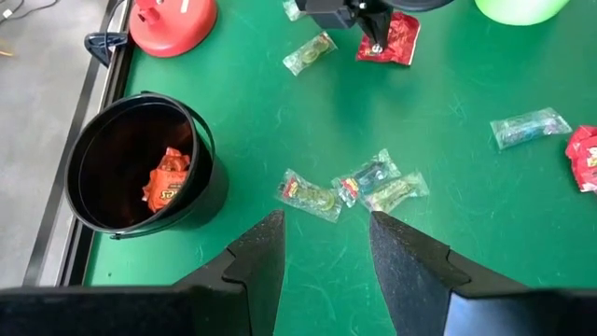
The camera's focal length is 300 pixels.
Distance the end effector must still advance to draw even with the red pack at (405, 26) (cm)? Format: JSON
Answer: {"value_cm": 33.9}
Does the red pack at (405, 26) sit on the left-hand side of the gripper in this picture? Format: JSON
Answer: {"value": false}
